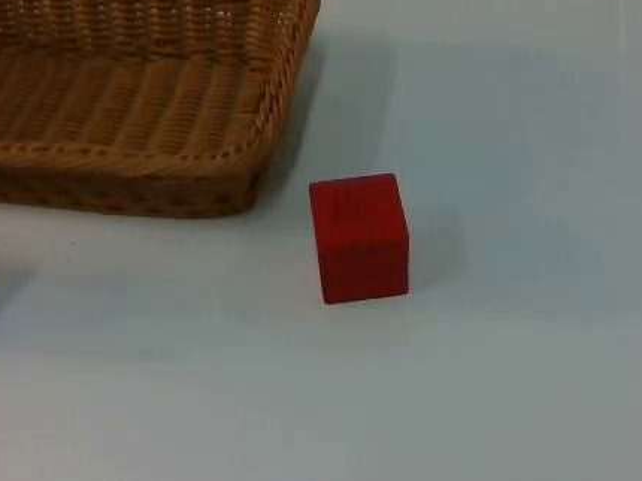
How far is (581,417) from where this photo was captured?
1.443 feet

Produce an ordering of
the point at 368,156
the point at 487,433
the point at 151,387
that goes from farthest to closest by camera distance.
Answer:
the point at 368,156 > the point at 151,387 > the point at 487,433

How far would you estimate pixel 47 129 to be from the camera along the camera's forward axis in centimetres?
61.6

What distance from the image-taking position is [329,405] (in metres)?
0.457

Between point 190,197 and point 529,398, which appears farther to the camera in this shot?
point 190,197

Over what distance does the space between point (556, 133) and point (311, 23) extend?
0.171 m

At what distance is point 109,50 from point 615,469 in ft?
1.470

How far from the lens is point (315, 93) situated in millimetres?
640

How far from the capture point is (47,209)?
57.7 cm

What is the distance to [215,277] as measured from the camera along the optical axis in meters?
0.527

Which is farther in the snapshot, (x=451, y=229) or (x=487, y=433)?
(x=451, y=229)

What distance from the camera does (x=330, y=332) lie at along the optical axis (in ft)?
1.611

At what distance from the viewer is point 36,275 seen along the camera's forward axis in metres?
0.538

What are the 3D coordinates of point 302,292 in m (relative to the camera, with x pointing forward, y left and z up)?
(0.513, 0.011, -0.029)

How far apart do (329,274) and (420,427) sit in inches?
3.85

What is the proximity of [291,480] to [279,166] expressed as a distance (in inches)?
8.99

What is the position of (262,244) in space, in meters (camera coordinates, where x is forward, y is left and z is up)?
(0.542, 0.035, -0.002)

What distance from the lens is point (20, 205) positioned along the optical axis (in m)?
0.581

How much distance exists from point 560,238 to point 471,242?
5.2cm

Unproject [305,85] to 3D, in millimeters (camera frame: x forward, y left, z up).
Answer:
(646, 11, 107)

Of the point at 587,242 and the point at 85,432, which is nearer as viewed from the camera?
the point at 85,432

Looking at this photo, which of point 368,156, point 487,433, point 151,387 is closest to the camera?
point 487,433

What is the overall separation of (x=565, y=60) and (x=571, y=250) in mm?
184
